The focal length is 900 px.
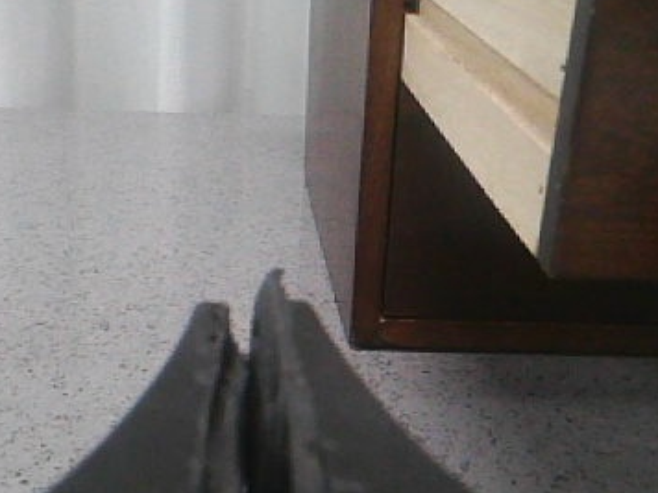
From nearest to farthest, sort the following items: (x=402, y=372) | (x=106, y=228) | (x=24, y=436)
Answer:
(x=24, y=436) < (x=402, y=372) < (x=106, y=228)

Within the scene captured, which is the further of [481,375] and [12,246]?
[12,246]

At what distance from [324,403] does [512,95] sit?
149mm

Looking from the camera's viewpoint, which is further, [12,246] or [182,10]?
[182,10]

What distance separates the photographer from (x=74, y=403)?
332 mm

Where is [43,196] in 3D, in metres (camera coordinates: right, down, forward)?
(-0.176, -0.030, 0.549)

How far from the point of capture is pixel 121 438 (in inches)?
3.15

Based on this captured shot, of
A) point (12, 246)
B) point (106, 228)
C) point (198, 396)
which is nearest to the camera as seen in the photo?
point (198, 396)

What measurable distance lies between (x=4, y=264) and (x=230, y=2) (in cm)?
38.1

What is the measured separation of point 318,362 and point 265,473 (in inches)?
0.49

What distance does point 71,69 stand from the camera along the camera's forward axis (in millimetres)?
759

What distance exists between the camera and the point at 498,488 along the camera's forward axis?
304mm

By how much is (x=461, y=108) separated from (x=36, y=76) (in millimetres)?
584

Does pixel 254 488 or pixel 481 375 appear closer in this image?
pixel 254 488

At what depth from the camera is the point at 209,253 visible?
0.48m

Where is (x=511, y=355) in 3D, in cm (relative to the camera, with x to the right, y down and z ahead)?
(7.5, 4.4, 38.9)

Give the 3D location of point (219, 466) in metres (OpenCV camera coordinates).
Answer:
(-0.010, 0.019, 0.081)

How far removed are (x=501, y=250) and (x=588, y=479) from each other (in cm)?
9.6

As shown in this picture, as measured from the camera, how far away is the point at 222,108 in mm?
788

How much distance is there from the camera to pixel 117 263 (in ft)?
1.50

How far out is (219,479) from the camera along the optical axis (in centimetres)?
7.9

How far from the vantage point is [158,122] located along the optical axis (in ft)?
2.44

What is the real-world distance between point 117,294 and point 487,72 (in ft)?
0.77
